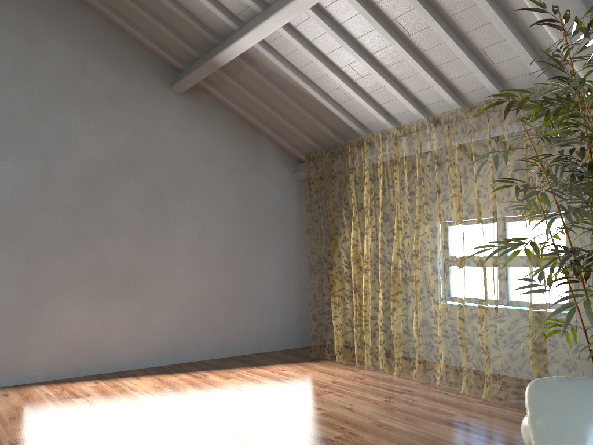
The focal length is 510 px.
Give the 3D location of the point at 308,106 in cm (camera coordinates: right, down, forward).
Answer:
(14, -133, 589)

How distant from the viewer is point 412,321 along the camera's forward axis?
46.1 ft

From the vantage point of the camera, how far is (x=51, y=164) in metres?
5.33

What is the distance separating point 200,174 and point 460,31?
3459mm

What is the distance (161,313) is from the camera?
5908 mm

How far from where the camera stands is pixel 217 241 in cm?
639

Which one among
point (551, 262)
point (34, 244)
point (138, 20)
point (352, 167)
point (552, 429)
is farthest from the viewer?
point (352, 167)

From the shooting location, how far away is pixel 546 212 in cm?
286

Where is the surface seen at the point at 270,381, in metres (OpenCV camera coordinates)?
(-0.26, 1.56, 5.05)

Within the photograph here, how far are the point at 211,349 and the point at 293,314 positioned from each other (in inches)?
50.7

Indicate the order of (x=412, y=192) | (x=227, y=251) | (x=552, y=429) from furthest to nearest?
(x=412, y=192) → (x=227, y=251) → (x=552, y=429)

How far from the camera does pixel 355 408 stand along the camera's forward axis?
4096mm

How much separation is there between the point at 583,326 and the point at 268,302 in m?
4.57

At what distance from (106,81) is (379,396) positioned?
437 cm

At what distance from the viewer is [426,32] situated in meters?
4.24

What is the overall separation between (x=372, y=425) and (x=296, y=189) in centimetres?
400

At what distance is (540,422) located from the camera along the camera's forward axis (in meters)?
1.64

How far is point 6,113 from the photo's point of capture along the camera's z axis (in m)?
5.12

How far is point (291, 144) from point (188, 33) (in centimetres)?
199

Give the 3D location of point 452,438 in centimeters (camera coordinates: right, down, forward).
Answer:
(103, 143, 338)

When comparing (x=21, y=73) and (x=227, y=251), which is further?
(x=227, y=251)

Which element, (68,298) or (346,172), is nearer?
(68,298)

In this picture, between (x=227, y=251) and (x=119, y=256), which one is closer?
(x=119, y=256)
